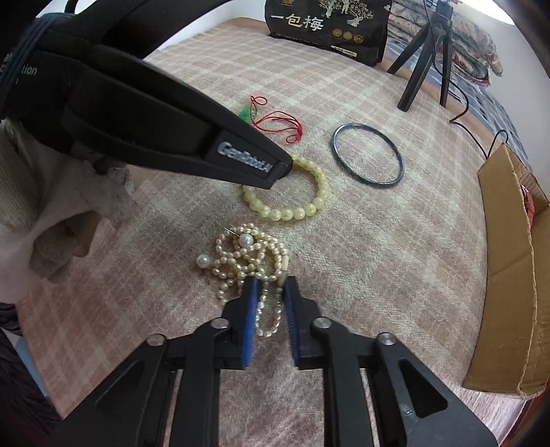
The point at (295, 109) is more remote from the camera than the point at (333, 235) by 5.2 cm.
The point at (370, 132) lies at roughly 17.2 cm from the camera.
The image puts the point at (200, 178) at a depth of 14.8 cm.
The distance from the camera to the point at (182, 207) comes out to 13.8 cm.
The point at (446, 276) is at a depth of 11.6 cm.
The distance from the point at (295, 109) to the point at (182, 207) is 14.0 cm.
